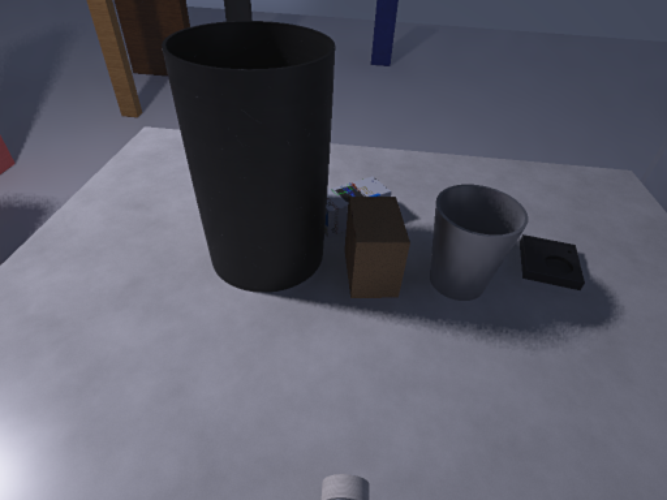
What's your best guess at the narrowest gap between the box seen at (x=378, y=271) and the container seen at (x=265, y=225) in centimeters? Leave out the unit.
2
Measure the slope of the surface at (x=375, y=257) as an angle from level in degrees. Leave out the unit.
90
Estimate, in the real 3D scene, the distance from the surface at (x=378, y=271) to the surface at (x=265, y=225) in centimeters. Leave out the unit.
11
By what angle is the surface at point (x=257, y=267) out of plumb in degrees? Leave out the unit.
2
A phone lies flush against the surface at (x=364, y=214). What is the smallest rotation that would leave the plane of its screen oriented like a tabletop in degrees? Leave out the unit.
0
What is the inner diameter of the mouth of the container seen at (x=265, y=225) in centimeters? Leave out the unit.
12
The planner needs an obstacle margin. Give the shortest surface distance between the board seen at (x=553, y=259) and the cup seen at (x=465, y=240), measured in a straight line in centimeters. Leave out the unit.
4
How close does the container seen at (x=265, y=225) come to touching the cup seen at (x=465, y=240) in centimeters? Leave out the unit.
10
